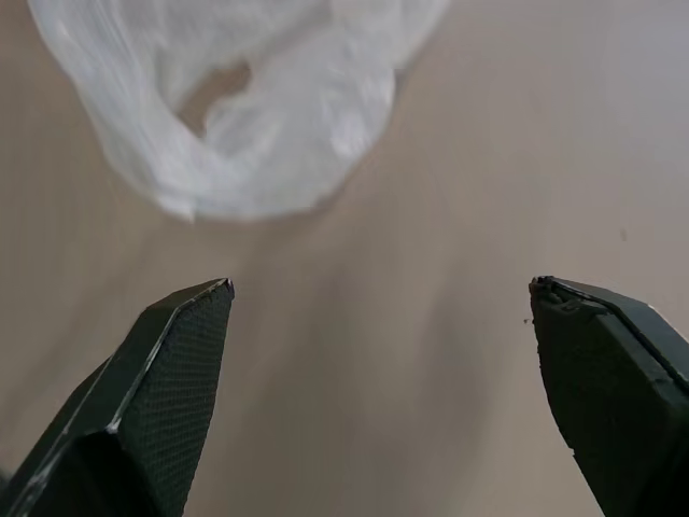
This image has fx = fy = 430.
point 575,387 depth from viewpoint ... 7.6 cm
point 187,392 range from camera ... 7.4 cm
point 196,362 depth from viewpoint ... 7.9 cm
